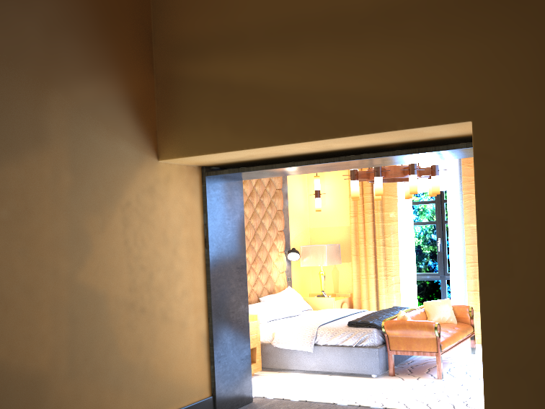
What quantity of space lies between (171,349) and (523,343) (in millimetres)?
2739

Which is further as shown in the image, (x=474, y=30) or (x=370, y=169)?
(x=370, y=169)

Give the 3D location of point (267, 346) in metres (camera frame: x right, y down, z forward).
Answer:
(-0.06, 1.64, 7.32)

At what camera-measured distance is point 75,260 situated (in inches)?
172

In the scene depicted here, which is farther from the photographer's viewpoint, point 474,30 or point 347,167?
point 347,167

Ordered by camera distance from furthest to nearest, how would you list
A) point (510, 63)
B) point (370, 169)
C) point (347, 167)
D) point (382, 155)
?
point (370, 169), point (347, 167), point (382, 155), point (510, 63)

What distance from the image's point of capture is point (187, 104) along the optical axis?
16.5 ft

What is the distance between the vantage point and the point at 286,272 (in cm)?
909

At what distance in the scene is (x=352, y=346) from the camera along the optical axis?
6799 mm

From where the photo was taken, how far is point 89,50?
464cm

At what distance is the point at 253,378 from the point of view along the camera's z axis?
276 inches

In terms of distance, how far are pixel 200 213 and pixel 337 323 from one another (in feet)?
8.08

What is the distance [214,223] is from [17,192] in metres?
1.97

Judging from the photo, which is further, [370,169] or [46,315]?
[370,169]

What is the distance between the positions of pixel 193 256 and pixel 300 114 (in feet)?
5.48

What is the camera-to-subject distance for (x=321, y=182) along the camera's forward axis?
978 centimetres

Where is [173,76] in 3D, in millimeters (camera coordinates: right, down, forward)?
(-770, -992, 5114)

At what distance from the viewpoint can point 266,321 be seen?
759 cm

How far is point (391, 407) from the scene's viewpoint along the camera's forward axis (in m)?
5.49

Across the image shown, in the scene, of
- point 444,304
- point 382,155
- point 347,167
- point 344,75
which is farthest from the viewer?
point 444,304

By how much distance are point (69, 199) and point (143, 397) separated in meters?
1.60

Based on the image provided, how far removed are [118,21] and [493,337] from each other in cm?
348

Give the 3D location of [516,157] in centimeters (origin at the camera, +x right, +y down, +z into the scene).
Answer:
(145, -28, 375)
